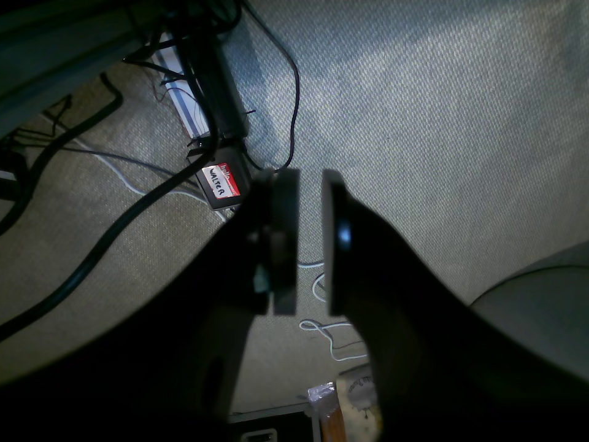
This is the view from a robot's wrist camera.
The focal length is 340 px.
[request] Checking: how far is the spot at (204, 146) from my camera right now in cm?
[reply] 60.9 cm
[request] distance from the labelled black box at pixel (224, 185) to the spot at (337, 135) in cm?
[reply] 23.3 cm
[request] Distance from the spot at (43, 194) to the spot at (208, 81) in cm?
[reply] 47.1 cm
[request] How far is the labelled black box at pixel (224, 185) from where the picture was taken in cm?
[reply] 64.3 cm
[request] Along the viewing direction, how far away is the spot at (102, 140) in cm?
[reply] 65.5 cm
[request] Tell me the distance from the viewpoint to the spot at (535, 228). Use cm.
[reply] 78.8 cm
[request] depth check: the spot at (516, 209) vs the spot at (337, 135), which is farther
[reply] The spot at (516, 209)
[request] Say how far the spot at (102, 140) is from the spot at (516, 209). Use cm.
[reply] 89.2 cm
